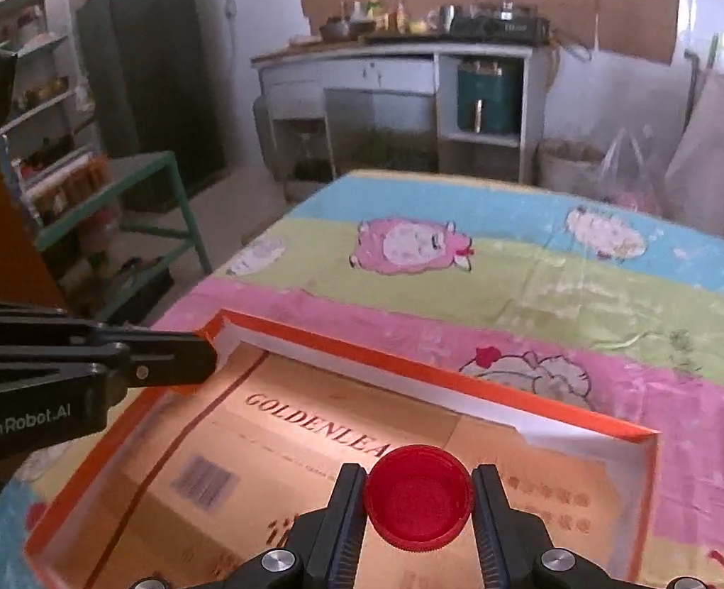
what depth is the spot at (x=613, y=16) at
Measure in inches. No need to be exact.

52 in

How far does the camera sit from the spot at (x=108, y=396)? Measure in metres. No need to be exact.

0.11 m

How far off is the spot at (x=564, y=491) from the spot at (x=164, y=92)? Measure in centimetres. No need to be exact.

277 cm

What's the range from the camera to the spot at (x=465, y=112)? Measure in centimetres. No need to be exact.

155 cm

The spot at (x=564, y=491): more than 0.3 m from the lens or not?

No

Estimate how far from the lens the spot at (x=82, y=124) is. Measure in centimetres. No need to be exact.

200 cm

